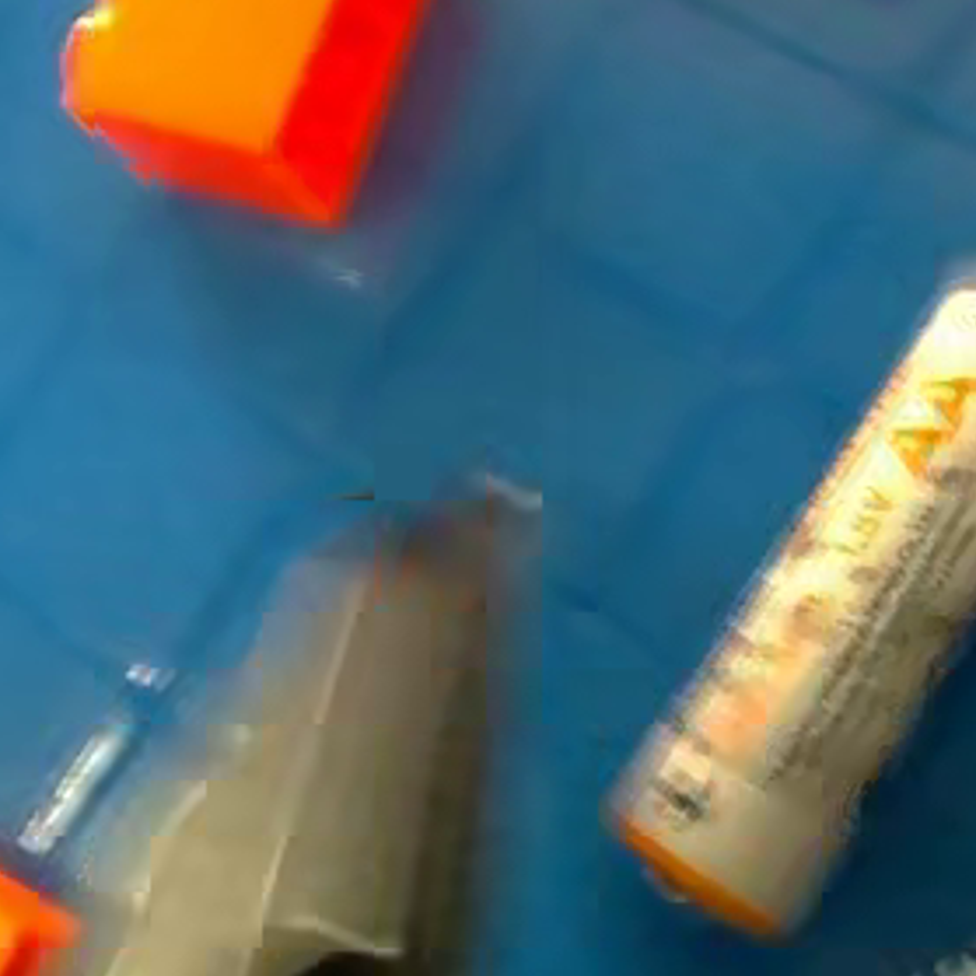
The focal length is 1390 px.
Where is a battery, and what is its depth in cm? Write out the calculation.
Position in the image: (732, 802)
Edge pixels: (781, 544), (952, 646)
Size in pixels = √((952 − 781)² + (646 − 544)²) = 199 px
True size ≈ 1.6 cm
Depth = focal length × true size ÷ size in pixels = 1390 × 1.6 ÷ 199 = 11.2 cm
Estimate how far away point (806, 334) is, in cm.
12.5
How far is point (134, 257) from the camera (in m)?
0.136
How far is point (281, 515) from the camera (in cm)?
12.8
